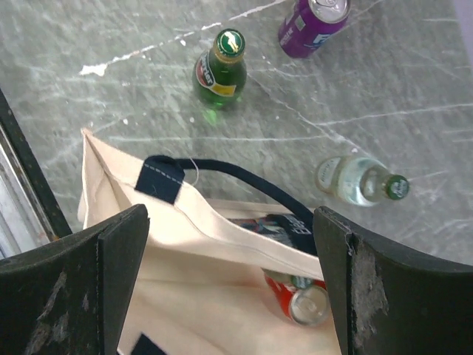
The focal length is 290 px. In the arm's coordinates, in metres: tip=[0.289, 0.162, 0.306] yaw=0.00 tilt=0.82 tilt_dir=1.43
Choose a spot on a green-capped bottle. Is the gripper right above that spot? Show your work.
Green-capped bottle: at (219, 75)
Going straight down, the gripper lands at: (210, 173)
Error right in the image ≈ 0.003 m
Error up in the image ≈ 0.109 m
Image right, in the arm's axes = (cos(yaw), sin(yaw)) = (cos(0.00), sin(0.00)) = (1.000, 0.000)
Image up, in the arm's axes = (-sin(yaw), cos(yaw)) = (0.000, 1.000)
Move = error right * image right + error up * image up = 0.003 * (1.000, 0.000) + 0.109 * (0.000, 1.000) = (0.003, 0.109) m
Goal = tip + move = (0.289, 0.162) + (0.003, 0.109) = (0.292, 0.271) m
Length of the move = sqrt(0.003^2 + 0.109^2) = 0.109 m
Lined up (within 0.02 m)? 0.109 >= 0.02, so no
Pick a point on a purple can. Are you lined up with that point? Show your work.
Purple can: at (314, 20)
Going straight down, the gripper lands at: (210, 173)
Error right in the image ≈ 0.117 m
Error up in the image ≈ 0.187 m
Image right, in the arm's axes = (cos(yaw), sin(yaw)) = (cos(0.00), sin(0.00)) = (1.000, 0.000)
Image up, in the arm's axes = (-sin(yaw), cos(yaw)) = (0.000, 1.000)
Move = error right * image right + error up * image up = 0.117 * (1.000, 0.000) + 0.187 * (0.000, 1.000) = (0.117, 0.187) m
Goal = tip + move = (0.289, 0.162) + (0.117, 0.187) = (0.406, 0.349) m
Length of the move = sqrt(0.117^2 + 0.187^2) = 0.221 m
Lined up (within 0.02 m)? 0.221 >= 0.02, so no
